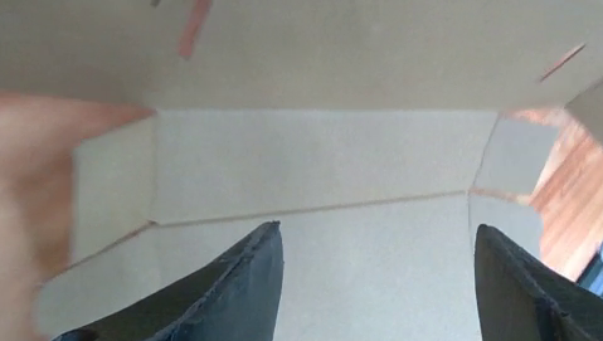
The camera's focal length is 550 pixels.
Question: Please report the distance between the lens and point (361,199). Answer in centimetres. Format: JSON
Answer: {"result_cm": 27.2}

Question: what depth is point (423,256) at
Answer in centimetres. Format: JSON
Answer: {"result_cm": 28.7}

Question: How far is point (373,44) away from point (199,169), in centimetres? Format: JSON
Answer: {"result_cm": 8.9}

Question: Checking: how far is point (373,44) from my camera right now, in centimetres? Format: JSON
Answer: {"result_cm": 21.1}

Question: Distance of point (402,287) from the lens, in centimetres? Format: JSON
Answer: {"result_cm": 27.9}

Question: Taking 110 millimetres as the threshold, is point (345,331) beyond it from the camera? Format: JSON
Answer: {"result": true}

